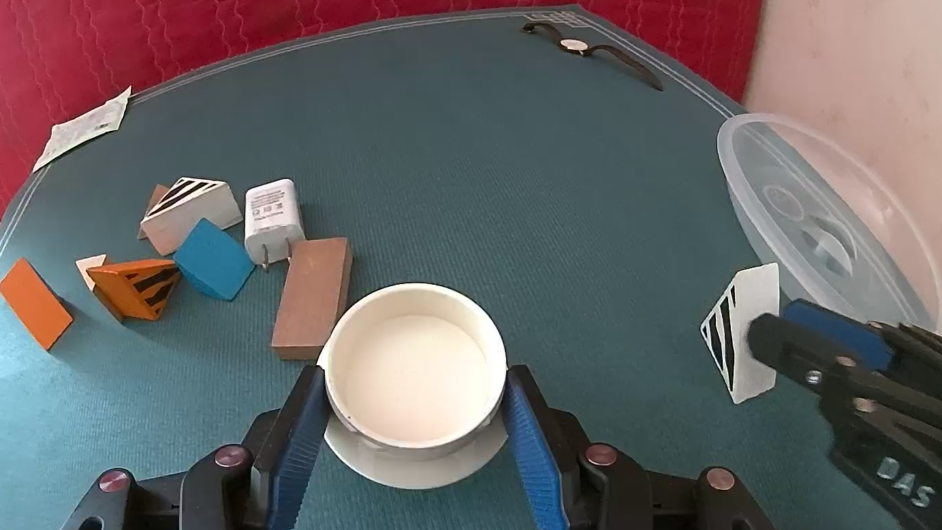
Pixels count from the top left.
Which side of the image, right or left, is farther from the paper slip?

right

If an ultrasonic sensor beside the lens pinged both, which echo would return first: the white round cup or the paper slip?

the white round cup

Looking from the camera, should the label 'the paper slip is on the right of the white round cup' be rejected?

yes

If a pan meant to centre the white adapter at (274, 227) went the right way but far too far, which edge of the view would the white adapter drift toward, right or left?

right

If the robot must leave behind whichever item appears nearer the top of the photo, which of the paper slip or the white round cup does it take?

the white round cup

